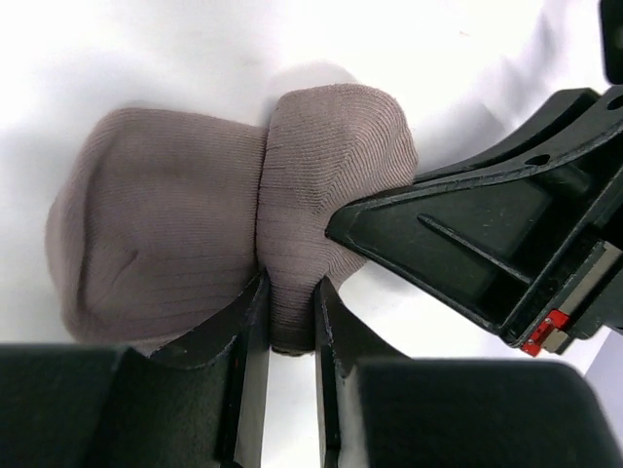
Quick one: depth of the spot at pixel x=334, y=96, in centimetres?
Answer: 12.9
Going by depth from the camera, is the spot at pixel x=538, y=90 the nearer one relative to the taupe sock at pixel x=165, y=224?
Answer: no
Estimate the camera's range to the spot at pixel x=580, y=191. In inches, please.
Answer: 5.2
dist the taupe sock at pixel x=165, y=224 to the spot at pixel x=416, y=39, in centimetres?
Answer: 12.9
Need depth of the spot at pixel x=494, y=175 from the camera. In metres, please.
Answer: 0.136
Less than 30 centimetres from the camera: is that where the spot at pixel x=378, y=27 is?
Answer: yes
